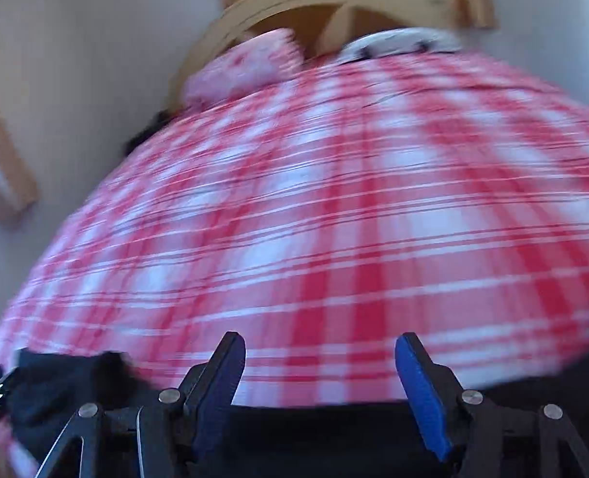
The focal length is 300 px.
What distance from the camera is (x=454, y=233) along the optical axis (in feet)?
0.724

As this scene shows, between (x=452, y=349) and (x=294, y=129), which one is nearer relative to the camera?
(x=452, y=349)

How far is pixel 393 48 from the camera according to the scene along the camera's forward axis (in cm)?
110.0

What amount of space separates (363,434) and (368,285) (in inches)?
4.27

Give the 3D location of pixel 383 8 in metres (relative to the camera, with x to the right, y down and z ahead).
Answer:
(0.457, -1.301, 1.240)

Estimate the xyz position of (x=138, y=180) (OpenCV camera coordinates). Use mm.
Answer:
(-414, -160, 703)

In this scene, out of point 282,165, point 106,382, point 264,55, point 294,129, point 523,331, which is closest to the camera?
point 523,331

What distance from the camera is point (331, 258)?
0.813ft

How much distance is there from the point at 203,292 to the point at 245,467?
7.39 inches

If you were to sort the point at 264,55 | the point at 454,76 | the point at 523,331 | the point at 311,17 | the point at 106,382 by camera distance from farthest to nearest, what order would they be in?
1. the point at 311,17
2. the point at 264,55
3. the point at 454,76
4. the point at 106,382
5. the point at 523,331

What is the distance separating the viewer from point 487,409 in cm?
6.0

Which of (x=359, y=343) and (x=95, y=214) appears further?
(x=95, y=214)

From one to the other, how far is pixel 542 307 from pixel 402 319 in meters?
0.096

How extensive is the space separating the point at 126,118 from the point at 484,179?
2312mm

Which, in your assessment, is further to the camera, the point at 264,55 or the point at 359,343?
the point at 264,55

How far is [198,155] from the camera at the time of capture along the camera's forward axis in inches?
25.52

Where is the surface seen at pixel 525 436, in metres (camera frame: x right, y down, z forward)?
(0.062, 0.053, 0.049)

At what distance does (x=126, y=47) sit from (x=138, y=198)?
1800 mm

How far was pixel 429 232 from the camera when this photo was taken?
23.3 centimetres

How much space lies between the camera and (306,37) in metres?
1.427

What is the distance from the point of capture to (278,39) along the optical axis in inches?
45.26

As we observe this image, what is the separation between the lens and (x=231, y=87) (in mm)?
1172

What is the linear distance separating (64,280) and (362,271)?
0.547 metres
